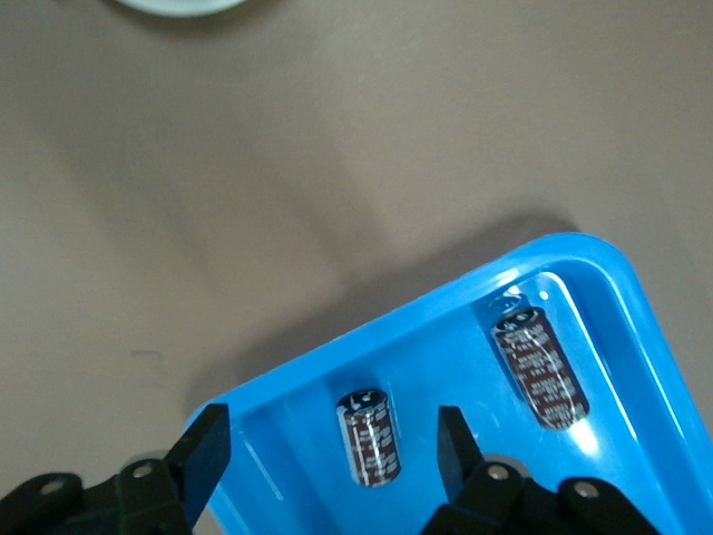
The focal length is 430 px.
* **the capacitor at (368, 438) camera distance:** 23.5 centimetres
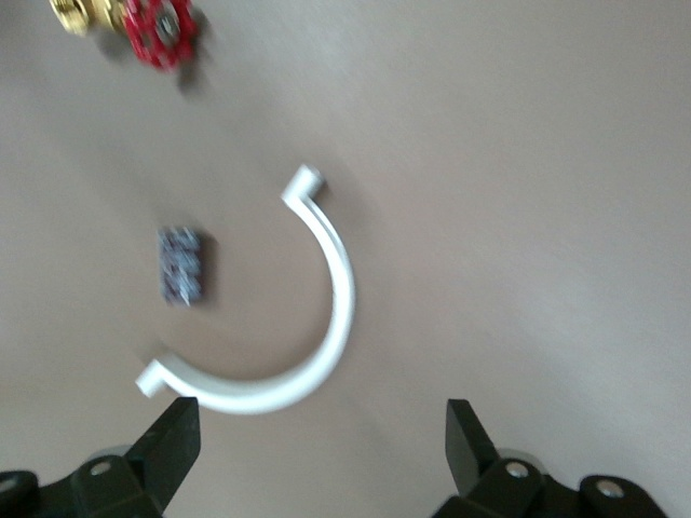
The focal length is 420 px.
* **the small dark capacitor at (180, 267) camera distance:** 27.3 centimetres
